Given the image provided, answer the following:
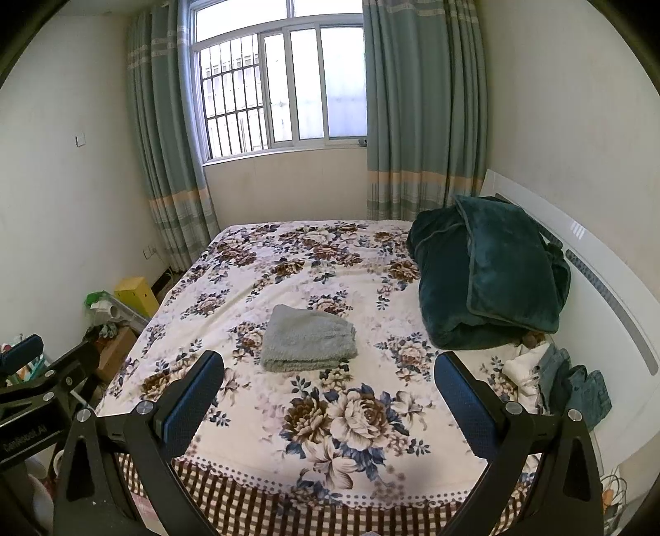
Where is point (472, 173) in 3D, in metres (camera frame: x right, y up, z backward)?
(1.052, 0.775, -1.522)

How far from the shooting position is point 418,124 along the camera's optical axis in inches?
54.99

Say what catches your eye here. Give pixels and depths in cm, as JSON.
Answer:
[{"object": "bed", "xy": [247, 417], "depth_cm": 63.6}]

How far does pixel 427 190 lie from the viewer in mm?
1651

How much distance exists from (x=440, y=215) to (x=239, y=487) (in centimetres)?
129.6

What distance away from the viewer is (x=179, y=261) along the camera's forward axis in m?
2.141

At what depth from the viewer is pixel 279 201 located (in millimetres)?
1901

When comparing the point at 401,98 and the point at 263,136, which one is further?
the point at 263,136

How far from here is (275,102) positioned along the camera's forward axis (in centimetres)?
163.1

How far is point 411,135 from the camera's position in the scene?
1452mm

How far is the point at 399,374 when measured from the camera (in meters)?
0.737

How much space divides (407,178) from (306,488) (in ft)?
5.852

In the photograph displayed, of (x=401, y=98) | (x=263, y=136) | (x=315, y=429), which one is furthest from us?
(x=263, y=136)

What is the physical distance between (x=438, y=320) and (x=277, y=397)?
1.901ft

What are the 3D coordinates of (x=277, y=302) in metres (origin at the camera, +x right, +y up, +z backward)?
(-0.213, -0.094, -1.040)

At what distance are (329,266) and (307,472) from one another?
908mm

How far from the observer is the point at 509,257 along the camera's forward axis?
0.737m
